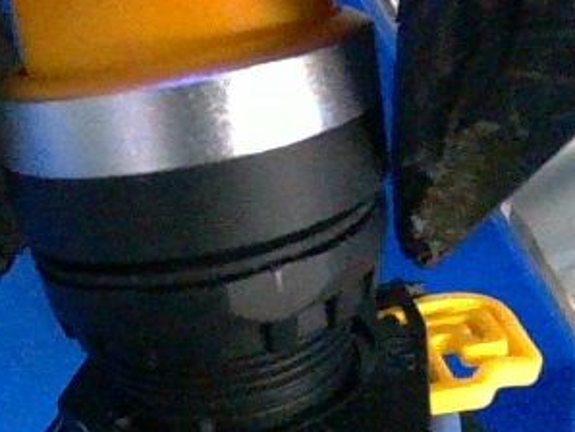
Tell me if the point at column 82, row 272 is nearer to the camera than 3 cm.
No.

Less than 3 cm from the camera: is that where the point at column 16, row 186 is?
No.

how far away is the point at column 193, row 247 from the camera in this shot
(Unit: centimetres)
6.0 cm.

